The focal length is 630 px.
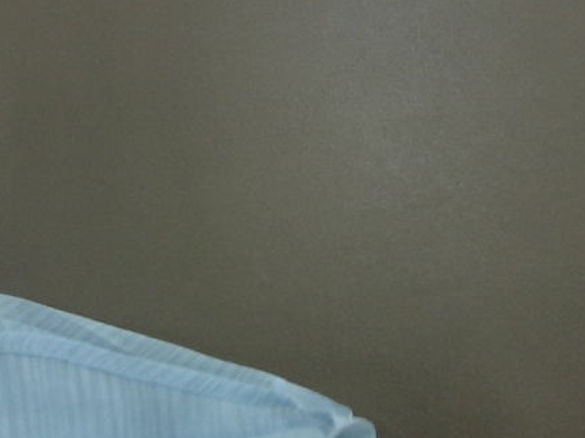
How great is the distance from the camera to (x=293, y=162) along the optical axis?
0.280 m

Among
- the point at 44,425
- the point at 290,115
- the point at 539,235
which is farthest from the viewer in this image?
the point at 290,115

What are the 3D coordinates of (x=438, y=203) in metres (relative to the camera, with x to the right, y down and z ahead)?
(0.063, -0.007, 0.271)

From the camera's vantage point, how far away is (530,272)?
0.260 metres

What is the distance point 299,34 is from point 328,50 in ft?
0.054

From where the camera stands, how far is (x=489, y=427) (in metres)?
0.241

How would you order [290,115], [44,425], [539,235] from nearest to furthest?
[44,425] < [539,235] < [290,115]

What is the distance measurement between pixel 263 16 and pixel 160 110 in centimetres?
6.8

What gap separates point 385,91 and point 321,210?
6.5 centimetres

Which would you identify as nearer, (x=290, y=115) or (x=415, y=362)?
(x=415, y=362)

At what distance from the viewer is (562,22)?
297 millimetres

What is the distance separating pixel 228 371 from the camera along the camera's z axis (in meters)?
0.248

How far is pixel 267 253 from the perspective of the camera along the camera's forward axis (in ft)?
0.876

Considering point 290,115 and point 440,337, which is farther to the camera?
point 290,115

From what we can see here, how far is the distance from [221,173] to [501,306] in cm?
13.2

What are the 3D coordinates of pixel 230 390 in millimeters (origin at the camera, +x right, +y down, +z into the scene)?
(-24, 67, 243)

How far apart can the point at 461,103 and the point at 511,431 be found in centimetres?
14.2

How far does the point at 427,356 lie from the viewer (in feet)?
0.821

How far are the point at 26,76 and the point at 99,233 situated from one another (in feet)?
0.299

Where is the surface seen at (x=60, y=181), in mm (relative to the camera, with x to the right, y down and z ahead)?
(-105, -17, 282)

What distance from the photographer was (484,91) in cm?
28.7

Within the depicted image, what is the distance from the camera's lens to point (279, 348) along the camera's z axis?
254 mm
